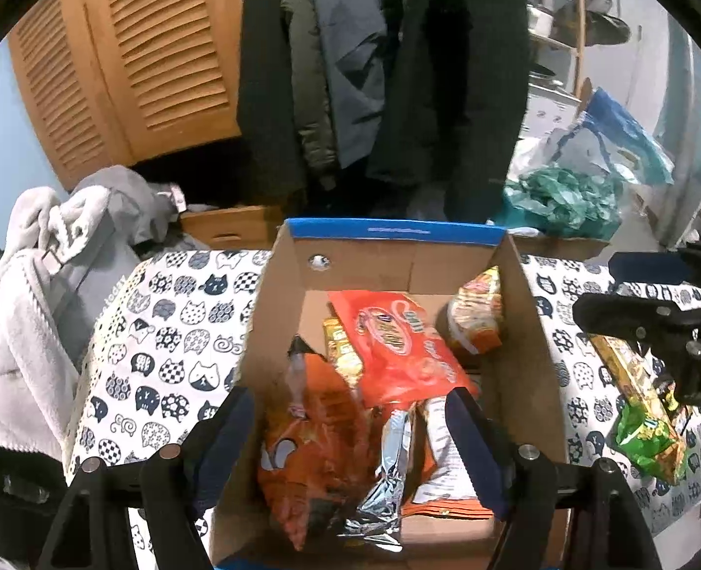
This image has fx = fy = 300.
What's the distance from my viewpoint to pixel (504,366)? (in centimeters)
approx. 25.9 cm
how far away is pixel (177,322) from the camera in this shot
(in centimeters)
approx. 36.1 cm
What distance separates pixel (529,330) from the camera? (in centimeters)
approx. 22.1 cm
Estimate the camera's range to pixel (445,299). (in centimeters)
approx. 35.5 cm
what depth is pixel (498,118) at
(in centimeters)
approx. 38.9 cm
